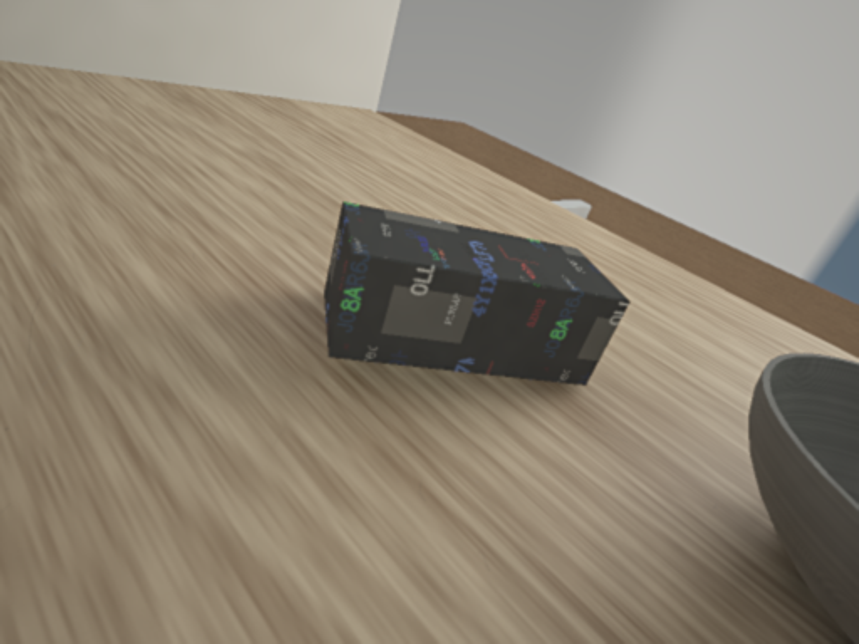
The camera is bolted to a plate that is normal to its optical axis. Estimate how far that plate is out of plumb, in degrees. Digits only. 29
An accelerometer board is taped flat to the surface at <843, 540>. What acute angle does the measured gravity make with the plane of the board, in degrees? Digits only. 18
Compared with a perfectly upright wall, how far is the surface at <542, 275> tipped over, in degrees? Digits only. 90
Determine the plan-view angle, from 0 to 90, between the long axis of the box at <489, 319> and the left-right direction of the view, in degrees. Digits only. 12
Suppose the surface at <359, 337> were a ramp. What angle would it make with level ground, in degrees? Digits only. 90
